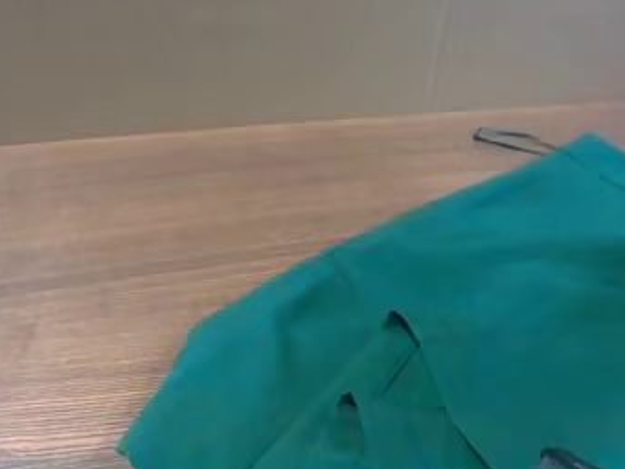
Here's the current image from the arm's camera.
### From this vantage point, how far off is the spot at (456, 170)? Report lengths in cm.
53.2

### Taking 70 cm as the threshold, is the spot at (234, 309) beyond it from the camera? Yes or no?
no

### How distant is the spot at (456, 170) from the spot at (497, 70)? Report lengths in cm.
15.9

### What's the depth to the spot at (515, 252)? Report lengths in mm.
418

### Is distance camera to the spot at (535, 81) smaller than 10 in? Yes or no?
no

